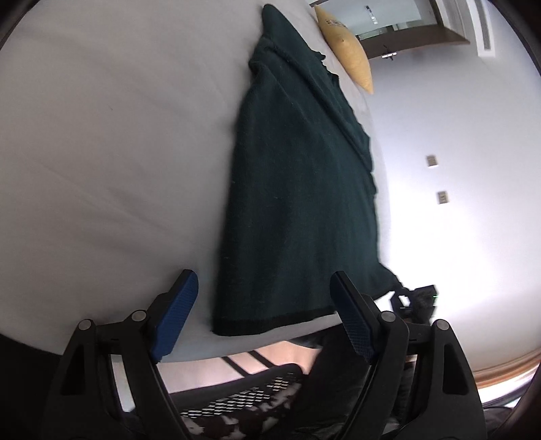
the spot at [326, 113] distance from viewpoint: 33.0 centimetres
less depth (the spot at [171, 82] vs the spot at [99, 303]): the spot at [99, 303]
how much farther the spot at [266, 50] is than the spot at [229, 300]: 7.4 centimetres
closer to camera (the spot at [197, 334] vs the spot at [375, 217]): the spot at [197, 334]
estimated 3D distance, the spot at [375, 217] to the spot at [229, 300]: 52.7 centimetres
